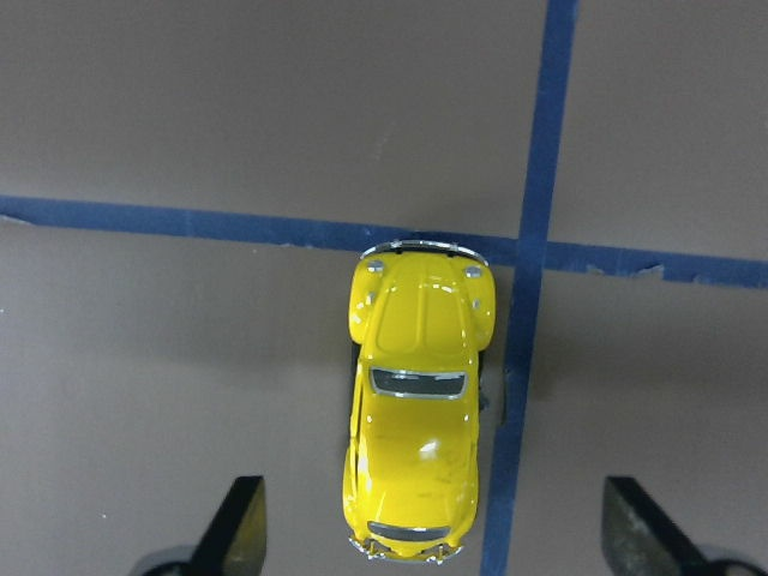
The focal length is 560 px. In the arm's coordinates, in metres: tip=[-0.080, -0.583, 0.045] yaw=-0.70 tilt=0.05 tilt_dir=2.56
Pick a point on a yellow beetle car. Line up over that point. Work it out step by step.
Yellow beetle car: pixel (414, 419)
Going straight down, the gripper lands at: (429, 478)
Gap right in the image ≈ -0.004 m
Gap up in the image ≈ 0.017 m
Image right, in the arm's axes = (cos(yaw), sin(yaw)) = (cos(-0.70), sin(-0.70)) = (0.765, -0.644)
Image up, in the arm's axes = (-sin(yaw), cos(yaw)) = (0.644, 0.765)
Move = gap right * image right + gap up * image up = -0.004 * (0.765, -0.644) + 0.017 * (0.644, 0.765) = (0.008, 0.016) m
Goal = tip + move = (-0.080, -0.583) + (0.008, 0.016) = (-0.072, -0.567) m
Distance to move = sqrt(0.008^2 + 0.016^2) = 0.018 m
Already lined up (within 0.02 m)? 0.018 < 0.02, so yes
